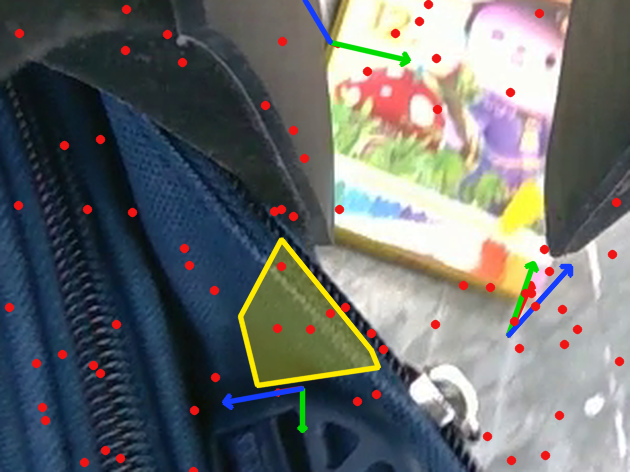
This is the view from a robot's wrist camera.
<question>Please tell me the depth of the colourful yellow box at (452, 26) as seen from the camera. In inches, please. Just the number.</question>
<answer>11.1</answer>
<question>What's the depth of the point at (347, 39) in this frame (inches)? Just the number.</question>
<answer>10.8</answer>
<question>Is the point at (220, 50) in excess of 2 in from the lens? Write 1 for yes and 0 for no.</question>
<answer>1</answer>
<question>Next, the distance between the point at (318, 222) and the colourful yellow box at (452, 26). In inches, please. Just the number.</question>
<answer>6.6</answer>
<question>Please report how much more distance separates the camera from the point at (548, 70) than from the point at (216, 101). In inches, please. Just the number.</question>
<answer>7.8</answer>
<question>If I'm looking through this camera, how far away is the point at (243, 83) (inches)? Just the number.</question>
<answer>3.3</answer>
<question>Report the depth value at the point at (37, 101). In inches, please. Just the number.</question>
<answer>5.6</answer>
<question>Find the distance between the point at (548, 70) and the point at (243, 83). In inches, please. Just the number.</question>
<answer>8.8</answer>
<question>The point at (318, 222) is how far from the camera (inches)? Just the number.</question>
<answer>5.2</answer>
